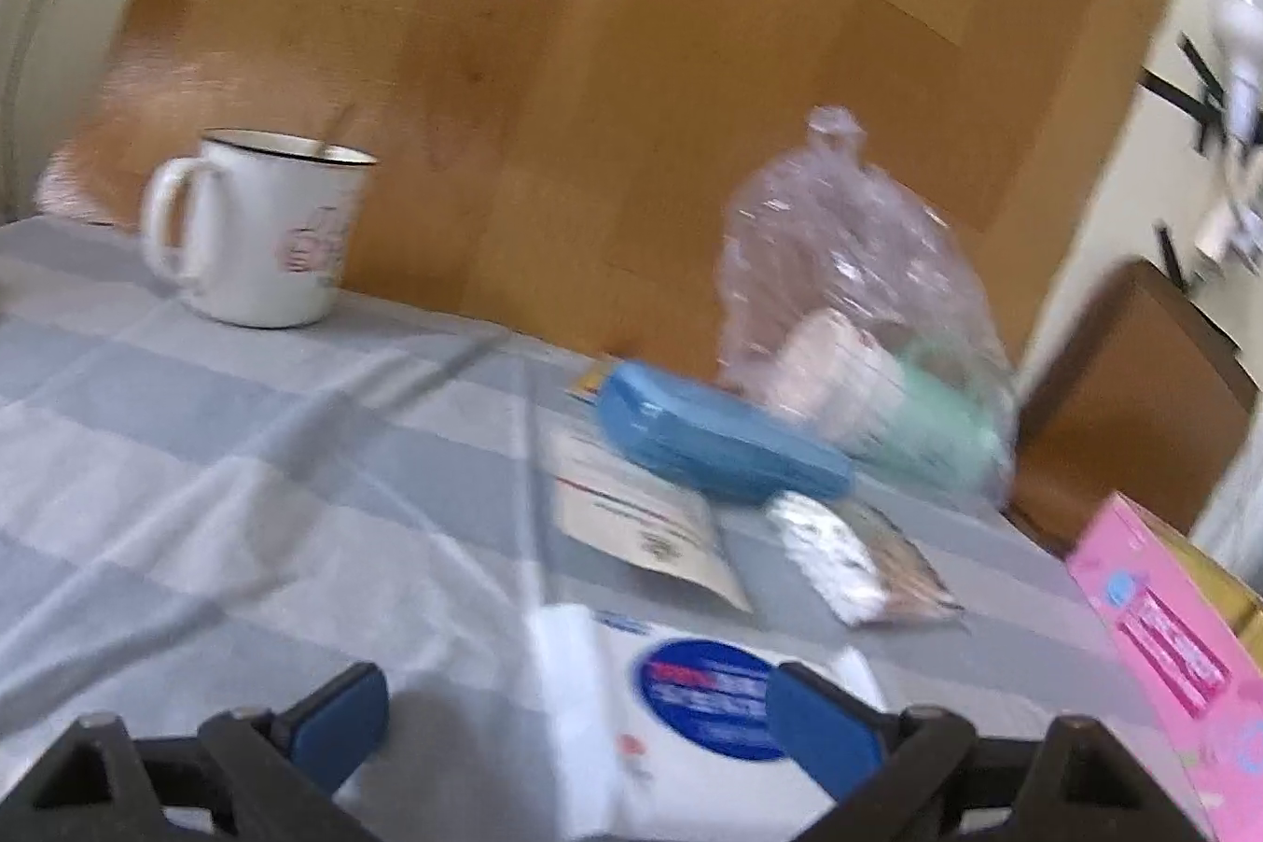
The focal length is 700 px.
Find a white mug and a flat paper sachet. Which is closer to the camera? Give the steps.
White mug: at (263, 230), depth ≈ 26.8 cm
Flat paper sachet: at (645, 528), depth ≈ 23.7 cm
Depths: 23.7 < 26.8
Closer: flat paper sachet
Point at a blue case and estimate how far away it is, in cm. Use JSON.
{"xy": [720, 435], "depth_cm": 28.1}
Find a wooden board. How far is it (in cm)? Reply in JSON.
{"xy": [617, 85], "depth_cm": 39.1}
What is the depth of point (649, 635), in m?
0.20
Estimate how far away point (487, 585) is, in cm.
20.8
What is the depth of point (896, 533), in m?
0.30
